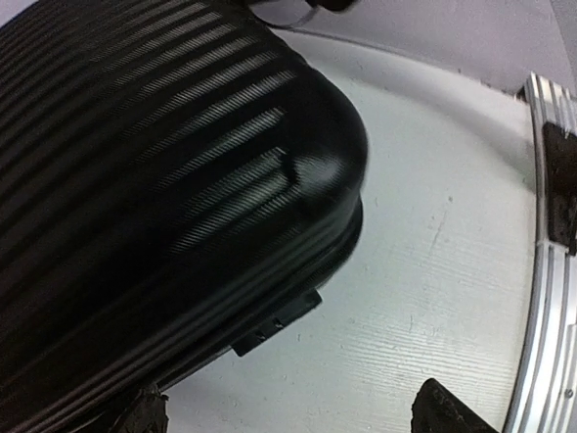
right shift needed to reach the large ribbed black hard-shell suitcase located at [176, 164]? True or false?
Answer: false
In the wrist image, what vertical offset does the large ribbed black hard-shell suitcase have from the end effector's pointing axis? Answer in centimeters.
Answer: 5.2 up
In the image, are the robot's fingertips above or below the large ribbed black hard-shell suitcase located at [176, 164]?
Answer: below
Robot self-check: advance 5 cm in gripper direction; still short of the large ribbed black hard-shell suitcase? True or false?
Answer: true
